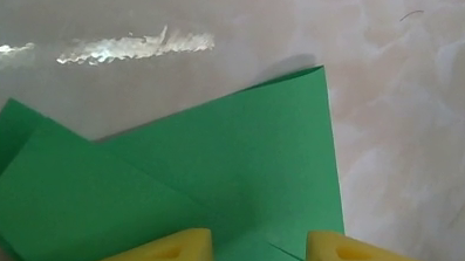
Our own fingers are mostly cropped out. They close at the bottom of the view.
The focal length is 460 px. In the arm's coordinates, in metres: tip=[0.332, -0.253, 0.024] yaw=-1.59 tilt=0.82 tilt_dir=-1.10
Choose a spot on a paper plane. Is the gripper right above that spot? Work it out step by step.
Paper plane: pixel (240, 149)
Where the gripper would land: (233, 238)
Gap right in the image: about 0.002 m
Gap up in the image: about 0.020 m
Image right, in the arm's axes = (cos(yaw), sin(yaw)) = (cos(-1.59), sin(-1.59)) = (-0.019, -1.000)
Image up, in the arm's axes = (-sin(yaw), cos(yaw)) = (1.000, -0.019)
Move = gap right * image right + gap up * image up = 0.002 * (-0.019, -1.000) + 0.020 * (1.000, -0.019) = (0.020, -0.002) m
Goal = tip + move = (0.332, -0.253) + (0.020, -0.002) = (0.352, -0.255) m
Distance to move = sqrt(0.020^2 + (-0.002)^2) = 0.02010 m
Lined up (within 0.02 m)? 0.02010 >= 0.02, so no
